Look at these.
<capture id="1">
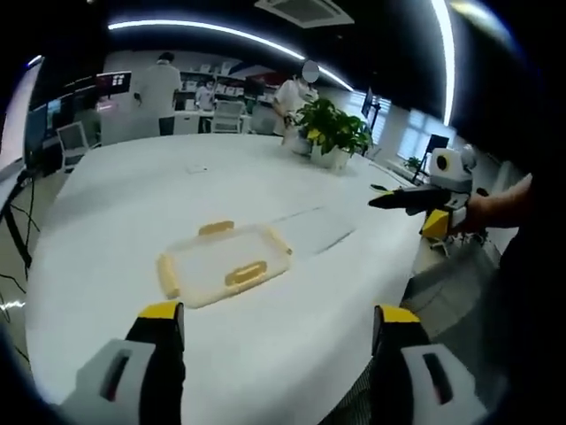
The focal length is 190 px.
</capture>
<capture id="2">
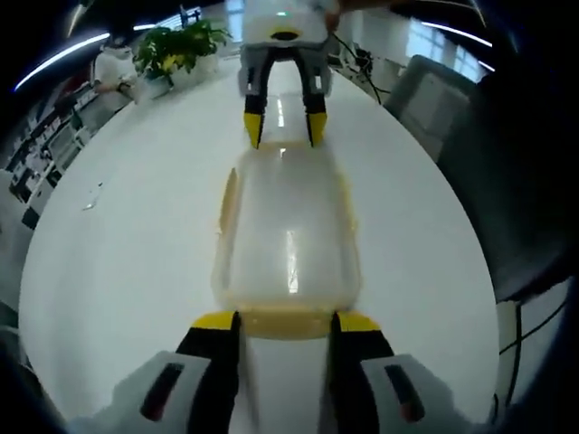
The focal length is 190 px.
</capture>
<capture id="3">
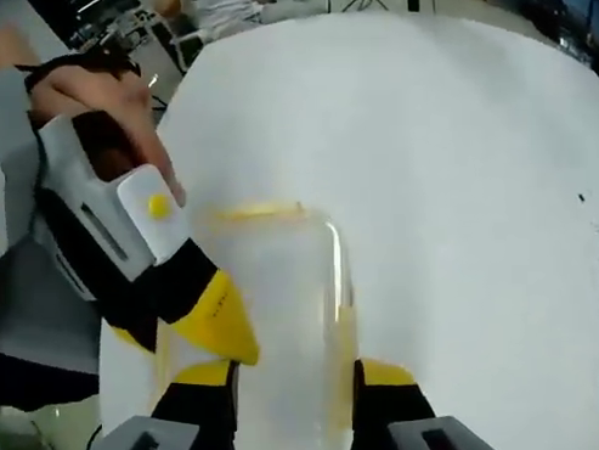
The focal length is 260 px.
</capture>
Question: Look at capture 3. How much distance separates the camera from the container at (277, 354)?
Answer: 18.0 cm

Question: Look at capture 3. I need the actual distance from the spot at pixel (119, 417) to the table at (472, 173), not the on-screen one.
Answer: 46.0 cm

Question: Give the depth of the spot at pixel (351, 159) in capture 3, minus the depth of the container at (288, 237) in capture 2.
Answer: 8.1 cm

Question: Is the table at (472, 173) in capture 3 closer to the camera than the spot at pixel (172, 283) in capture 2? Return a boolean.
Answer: false

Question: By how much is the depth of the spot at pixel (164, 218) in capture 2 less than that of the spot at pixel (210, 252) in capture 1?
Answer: 9.2 cm

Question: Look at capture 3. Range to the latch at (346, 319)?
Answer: 18.1 cm

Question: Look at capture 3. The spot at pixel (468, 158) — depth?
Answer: 21.3 cm

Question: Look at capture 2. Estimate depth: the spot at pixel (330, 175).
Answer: 19.5 cm

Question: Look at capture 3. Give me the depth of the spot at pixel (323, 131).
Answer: 26.2 cm

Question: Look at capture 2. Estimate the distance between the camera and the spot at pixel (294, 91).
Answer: 36.3 cm

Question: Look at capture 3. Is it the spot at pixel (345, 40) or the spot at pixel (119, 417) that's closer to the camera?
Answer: the spot at pixel (119, 417)

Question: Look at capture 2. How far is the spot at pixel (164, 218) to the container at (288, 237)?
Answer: 13.5 cm

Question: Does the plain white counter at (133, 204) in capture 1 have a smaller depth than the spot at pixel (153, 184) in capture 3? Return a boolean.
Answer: false

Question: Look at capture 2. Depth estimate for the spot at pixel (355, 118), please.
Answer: 27.8 cm

